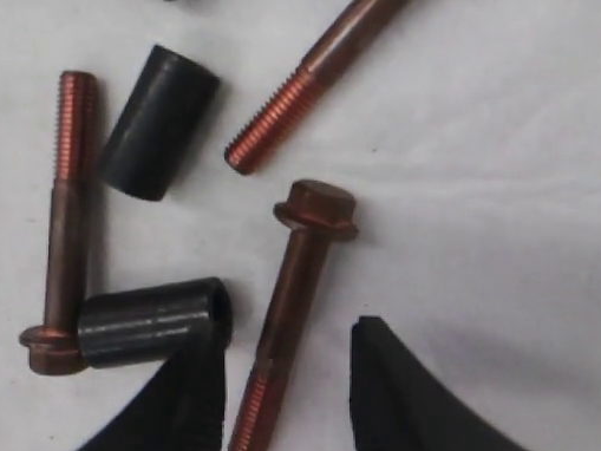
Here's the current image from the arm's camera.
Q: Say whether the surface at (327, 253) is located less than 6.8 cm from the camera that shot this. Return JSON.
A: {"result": false}
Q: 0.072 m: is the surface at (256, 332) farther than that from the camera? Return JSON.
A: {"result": true}
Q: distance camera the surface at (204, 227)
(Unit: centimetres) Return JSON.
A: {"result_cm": 15.3}
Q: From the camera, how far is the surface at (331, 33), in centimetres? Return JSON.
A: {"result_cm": 13.2}
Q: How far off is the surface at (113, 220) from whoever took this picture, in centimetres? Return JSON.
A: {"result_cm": 15.6}
